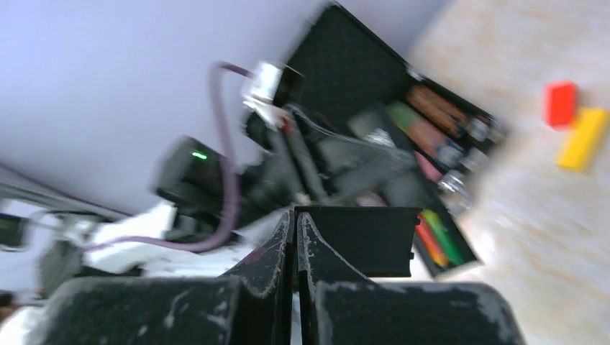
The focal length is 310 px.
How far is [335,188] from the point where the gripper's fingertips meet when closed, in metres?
0.13

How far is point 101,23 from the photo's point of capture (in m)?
0.53

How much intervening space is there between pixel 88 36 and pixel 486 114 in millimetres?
661

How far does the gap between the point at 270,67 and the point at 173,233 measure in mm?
222

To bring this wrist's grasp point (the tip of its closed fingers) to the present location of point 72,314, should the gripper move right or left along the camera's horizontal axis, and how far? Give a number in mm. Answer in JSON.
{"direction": "left", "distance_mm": 20}

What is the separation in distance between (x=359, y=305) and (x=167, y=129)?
70.9 centimetres

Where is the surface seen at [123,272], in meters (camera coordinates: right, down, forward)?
(-0.278, 0.150, 0.472)

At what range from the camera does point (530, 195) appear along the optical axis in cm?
38.7

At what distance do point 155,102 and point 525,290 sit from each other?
68.1 centimetres

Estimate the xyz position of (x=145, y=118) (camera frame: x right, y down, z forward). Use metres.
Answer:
(-0.330, -0.117, 0.639)

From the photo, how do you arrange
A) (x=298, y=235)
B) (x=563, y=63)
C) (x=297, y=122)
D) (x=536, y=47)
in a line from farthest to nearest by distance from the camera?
(x=536, y=47)
(x=563, y=63)
(x=297, y=122)
(x=298, y=235)

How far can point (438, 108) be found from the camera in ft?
1.64

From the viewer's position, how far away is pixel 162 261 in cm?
48.6

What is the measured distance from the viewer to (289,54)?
0.58 m

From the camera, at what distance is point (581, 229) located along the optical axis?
0.34 meters

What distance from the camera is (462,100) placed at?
47.6 cm

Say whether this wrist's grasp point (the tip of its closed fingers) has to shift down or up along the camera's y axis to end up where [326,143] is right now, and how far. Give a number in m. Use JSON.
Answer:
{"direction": "up", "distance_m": 0.049}

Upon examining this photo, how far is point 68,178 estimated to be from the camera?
66.6 cm

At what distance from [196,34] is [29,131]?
1.228 feet

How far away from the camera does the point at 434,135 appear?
483 millimetres

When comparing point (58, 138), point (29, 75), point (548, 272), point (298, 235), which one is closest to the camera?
point (298, 235)

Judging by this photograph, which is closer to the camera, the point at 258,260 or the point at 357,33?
the point at 258,260

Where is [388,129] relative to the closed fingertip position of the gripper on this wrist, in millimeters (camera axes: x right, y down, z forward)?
(76, -59, 118)

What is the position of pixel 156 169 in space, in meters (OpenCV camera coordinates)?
(-0.340, -0.012, 0.708)

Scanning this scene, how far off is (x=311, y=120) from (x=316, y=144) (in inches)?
0.88

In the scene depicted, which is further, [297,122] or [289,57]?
[289,57]

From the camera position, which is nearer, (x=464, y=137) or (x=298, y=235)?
(x=298, y=235)
